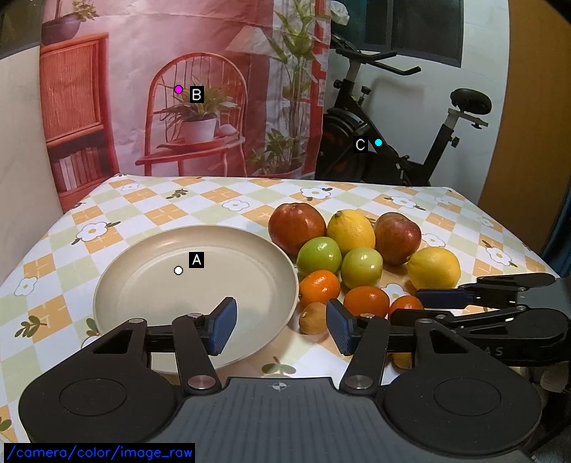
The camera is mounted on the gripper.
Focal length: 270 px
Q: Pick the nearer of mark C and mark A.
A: Mark A.
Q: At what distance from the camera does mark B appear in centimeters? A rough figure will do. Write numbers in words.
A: Seventy-three centimetres.
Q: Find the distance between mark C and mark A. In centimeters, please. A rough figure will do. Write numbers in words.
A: One hundred twenty-seven centimetres.
